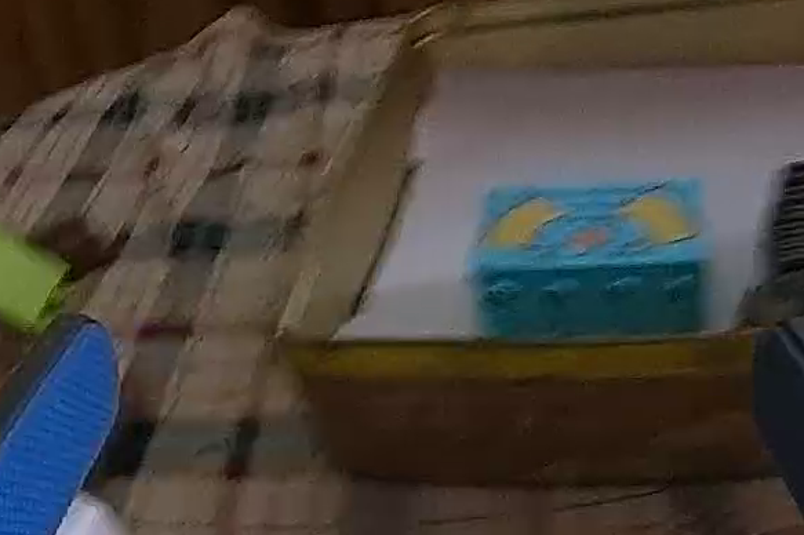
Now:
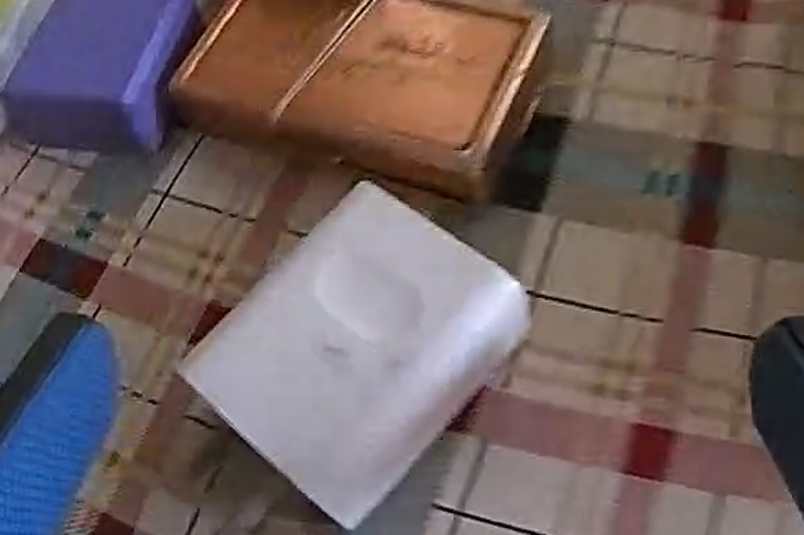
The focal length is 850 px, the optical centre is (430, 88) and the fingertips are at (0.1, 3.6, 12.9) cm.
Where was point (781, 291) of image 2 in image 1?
[291, 495]
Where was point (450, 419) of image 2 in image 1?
out of view
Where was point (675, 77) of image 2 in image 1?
[227, 379]
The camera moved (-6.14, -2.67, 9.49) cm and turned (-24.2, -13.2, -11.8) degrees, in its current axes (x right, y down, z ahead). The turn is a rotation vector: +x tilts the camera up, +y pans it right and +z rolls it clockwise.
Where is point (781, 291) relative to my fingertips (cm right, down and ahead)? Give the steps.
Match in image 1: (291, 495)
Lens distortion: too large to triangulate
Depth by eye ~ 14.1 cm
Right of the camera ~ 6.3 cm
Down from the camera ~ 3.7 cm
From the fingertips = (right, down, depth) - fingertips = (6.3, 3.7, 14.1) - (0.1, 3.6, 12.9) = (6.2, 0.1, 1.2) cm
If I closed now, would that point be between the fingertips? no
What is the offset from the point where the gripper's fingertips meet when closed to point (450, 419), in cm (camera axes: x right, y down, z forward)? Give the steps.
Match in image 1: out of view, so can't triangulate
Depth by eye ~ 12.4 cm
Right of the camera ~ 0.3 cm
Down from the camera ~ 5.1 cm
From the fingertips = (right, down, depth) - fingertips = (0.3, 5.1, 12.4) - (0.1, 3.6, 12.9) = (0.2, 1.5, -0.5) cm
If I closed now, would that point be between the fingertips? maybe
